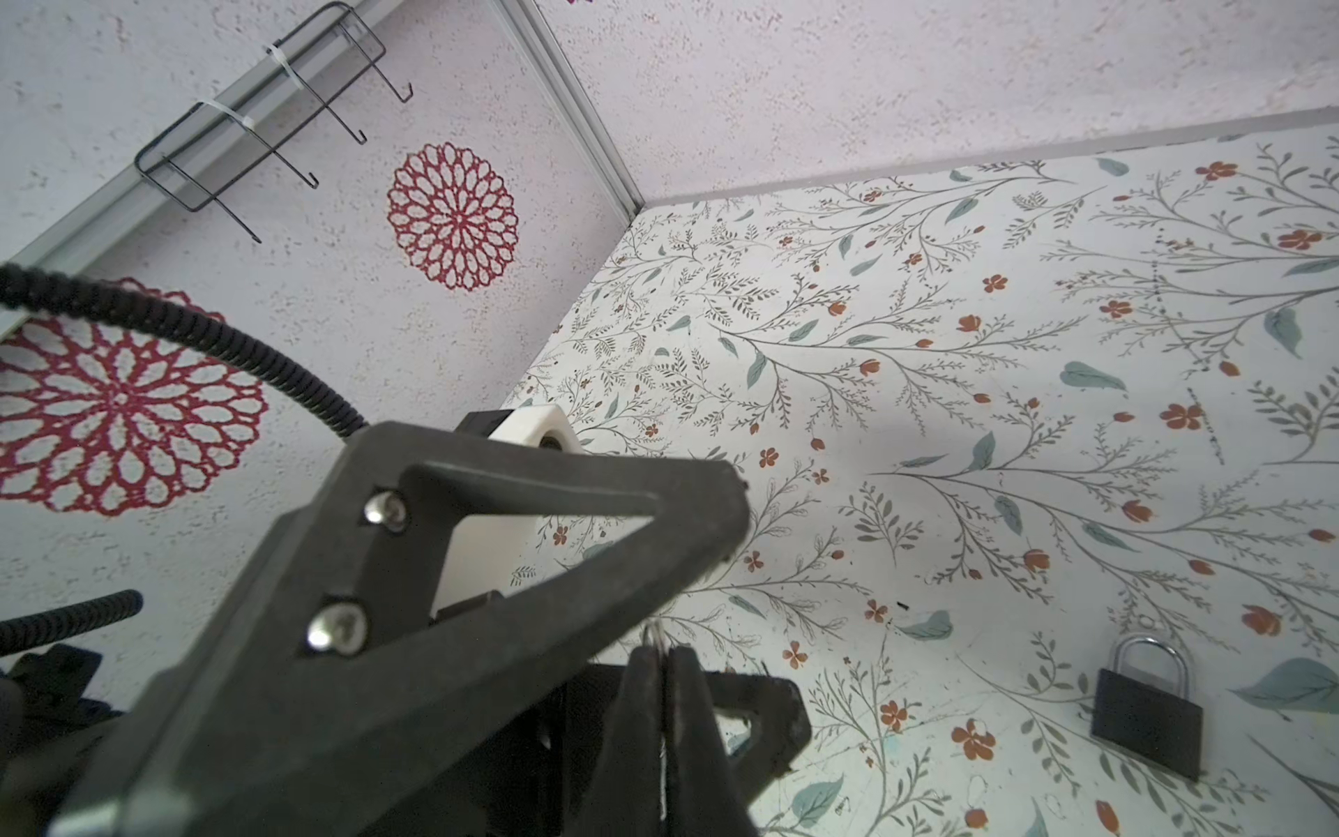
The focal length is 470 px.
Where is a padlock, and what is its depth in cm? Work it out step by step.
Position in the image: (1146, 719)
Edge pixels: (1136, 754), (1181, 654)
Size in pixels = √((1181 − 1136)² + (754 − 654)²) = 110 px
Actual size ≈ 4.6 cm
Depth = focal length × actual size ÷ size in pixels = 470 × 4.6 ÷ 110 = 19.7 cm
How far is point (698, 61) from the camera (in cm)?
55.4
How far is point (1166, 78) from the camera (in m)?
0.36
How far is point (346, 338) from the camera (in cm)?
55.8
